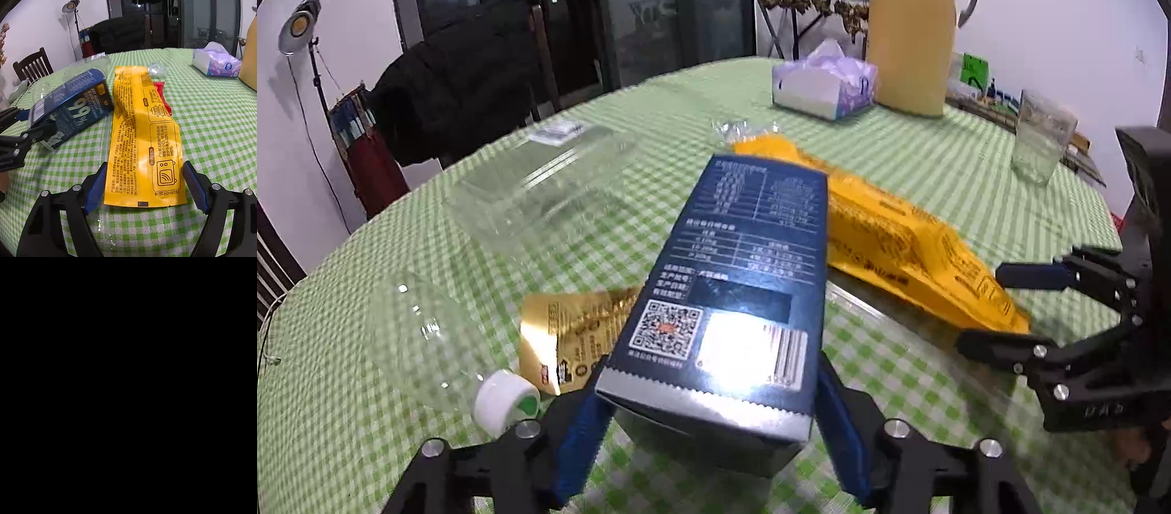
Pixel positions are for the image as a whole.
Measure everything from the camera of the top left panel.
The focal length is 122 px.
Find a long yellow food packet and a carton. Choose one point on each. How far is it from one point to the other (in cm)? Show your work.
Long yellow food packet: at (143, 128), depth ≈ 13.9 cm
Carton: at (76, 110), depth ≈ 14.3 cm
Offset across the image ≈ 9.5 cm
Depth offset = 14.3 - 13.9 = 0.4 cm
Total distance = √(offset across the image² + depth offset²) = √(9.5² + 0.4²) = 9.5 cm
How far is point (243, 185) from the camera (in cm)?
10.0
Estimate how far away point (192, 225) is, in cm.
8.4
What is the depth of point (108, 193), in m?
0.097
